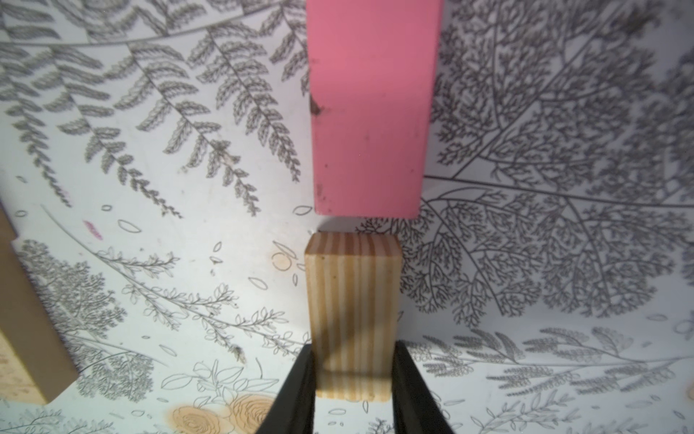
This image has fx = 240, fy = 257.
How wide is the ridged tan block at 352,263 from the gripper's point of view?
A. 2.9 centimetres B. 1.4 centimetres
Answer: A
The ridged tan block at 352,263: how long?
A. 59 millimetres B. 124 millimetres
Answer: A
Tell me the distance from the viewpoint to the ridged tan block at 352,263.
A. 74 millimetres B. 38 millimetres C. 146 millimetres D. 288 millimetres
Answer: A
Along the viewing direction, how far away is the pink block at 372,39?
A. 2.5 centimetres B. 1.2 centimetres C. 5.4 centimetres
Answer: C
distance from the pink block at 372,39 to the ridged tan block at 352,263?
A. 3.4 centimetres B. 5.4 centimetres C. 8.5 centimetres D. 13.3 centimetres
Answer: B
